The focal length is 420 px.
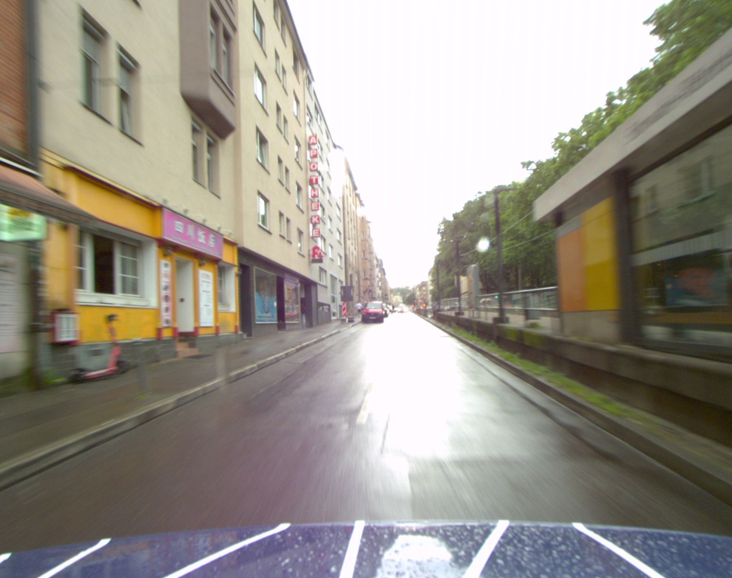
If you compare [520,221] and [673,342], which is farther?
[520,221]

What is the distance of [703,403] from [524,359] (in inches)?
246

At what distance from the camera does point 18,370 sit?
6539 mm

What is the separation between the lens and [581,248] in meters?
6.91

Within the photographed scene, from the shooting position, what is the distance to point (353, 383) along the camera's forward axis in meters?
9.69

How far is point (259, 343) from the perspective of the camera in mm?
16233

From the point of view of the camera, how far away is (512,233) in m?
51.3

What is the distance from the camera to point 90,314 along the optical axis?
810 cm

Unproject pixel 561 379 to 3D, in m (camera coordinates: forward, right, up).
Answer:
(7.73, 3.56, -1.66)

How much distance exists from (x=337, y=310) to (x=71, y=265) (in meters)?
33.6

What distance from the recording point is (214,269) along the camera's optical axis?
1371 centimetres

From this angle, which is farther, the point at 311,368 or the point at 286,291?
the point at 286,291

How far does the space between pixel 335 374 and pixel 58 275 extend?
5901mm

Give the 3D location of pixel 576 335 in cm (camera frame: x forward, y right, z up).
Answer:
(719, 355, -79)

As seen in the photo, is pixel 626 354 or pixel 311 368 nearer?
pixel 626 354

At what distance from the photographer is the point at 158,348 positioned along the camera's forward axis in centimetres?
1026

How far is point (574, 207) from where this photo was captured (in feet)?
22.5

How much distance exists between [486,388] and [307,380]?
3.91 metres

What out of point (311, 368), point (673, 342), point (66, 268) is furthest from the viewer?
point (311, 368)

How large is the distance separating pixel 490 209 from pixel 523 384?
73318 millimetres

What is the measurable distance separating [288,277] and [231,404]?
16.1m

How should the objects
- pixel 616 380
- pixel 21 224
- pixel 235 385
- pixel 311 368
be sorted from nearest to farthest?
pixel 616 380
pixel 21 224
pixel 235 385
pixel 311 368

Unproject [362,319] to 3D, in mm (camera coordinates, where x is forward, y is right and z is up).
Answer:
(38960, -373, -2833)
